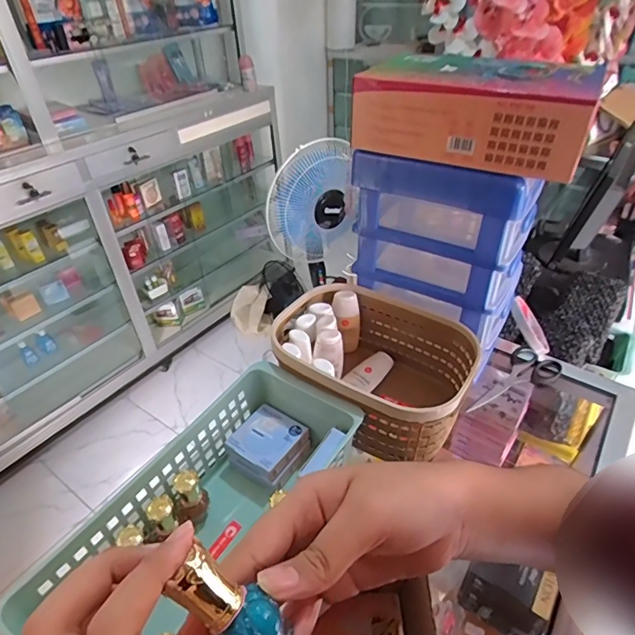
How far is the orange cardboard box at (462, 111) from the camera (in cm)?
44.7
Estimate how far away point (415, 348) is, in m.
0.474
